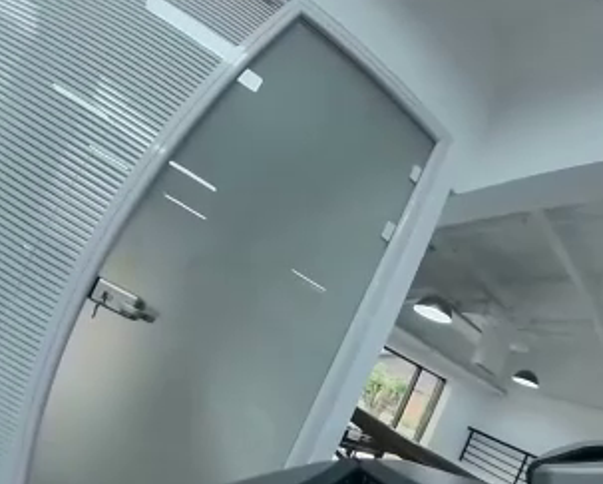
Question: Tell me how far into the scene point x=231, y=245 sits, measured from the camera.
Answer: 1.0 m

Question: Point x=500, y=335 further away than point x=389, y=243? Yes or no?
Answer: Yes

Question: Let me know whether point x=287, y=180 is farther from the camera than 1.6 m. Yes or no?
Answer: No

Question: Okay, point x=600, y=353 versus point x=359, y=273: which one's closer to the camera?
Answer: Point x=359, y=273

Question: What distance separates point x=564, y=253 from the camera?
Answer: 2.5 m

